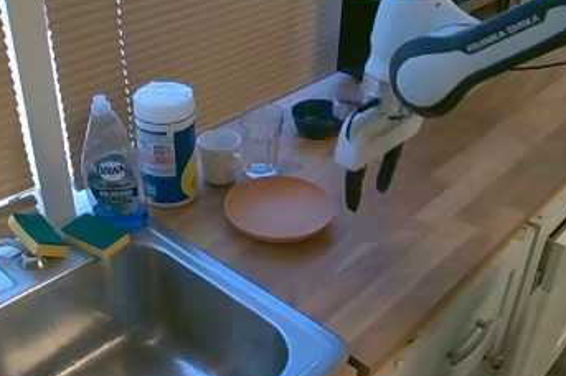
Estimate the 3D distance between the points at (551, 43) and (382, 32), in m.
0.24
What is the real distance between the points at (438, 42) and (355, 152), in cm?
21.2
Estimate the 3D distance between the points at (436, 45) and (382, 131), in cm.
21.6
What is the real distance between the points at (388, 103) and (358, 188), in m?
0.15
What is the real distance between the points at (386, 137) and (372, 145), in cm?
4.0
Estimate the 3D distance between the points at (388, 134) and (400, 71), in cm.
19.6
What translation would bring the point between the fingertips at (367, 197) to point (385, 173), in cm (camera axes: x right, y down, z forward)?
3.2, -3.7, 0.8
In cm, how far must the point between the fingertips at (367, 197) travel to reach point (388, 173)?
5.2
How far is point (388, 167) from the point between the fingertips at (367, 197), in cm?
5.9
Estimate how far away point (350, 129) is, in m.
0.93
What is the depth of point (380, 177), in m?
1.09
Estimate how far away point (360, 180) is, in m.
1.01
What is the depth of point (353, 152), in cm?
93.9
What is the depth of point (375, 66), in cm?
93.6
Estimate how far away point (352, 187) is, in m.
1.02
